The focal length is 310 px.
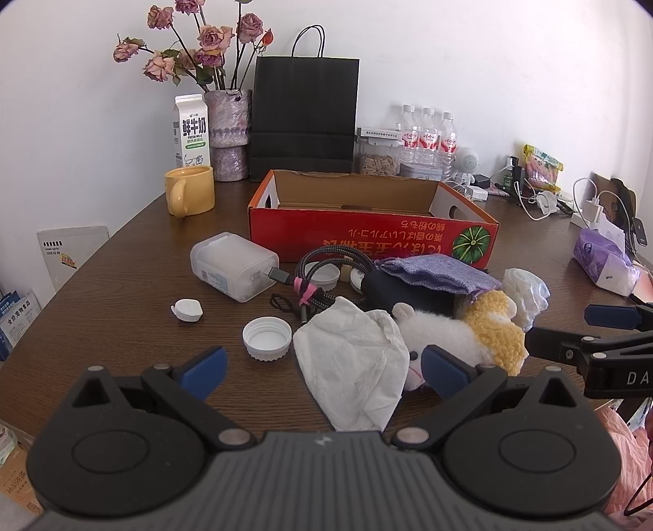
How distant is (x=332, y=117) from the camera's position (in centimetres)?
66.7

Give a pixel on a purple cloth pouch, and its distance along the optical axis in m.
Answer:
(433, 272), 0.245 m

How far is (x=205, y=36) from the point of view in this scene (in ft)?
1.49

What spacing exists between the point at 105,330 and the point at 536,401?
0.34 meters

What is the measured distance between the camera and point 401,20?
620 millimetres

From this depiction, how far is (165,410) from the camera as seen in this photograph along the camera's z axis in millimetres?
72

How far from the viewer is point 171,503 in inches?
1.41

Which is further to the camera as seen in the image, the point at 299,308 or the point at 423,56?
the point at 423,56

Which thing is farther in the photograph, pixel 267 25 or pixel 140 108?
pixel 140 108

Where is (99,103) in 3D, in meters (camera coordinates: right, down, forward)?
(-0.708, -0.529, 0.648)

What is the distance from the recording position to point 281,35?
63.2cm

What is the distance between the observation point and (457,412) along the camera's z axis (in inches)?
2.63

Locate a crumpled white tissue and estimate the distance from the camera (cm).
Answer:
[351, 364], 20.2 cm

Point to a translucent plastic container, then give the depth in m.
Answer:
(235,266), 0.292 m

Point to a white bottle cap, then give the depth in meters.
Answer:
[267, 339], 0.245 meters

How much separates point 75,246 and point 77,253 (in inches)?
1.15

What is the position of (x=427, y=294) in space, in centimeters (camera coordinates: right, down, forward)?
(9.0, 1.9, 25.7)

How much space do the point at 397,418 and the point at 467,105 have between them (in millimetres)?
914

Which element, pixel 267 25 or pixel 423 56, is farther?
pixel 423 56

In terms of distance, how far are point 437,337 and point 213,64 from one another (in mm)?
686

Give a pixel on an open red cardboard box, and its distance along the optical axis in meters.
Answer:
(367,239), 0.362 meters

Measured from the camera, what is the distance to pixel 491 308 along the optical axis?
22.4cm

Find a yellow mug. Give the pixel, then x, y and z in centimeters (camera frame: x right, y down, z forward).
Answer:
[190, 190], at (-23.7, -14.4, 48.7)
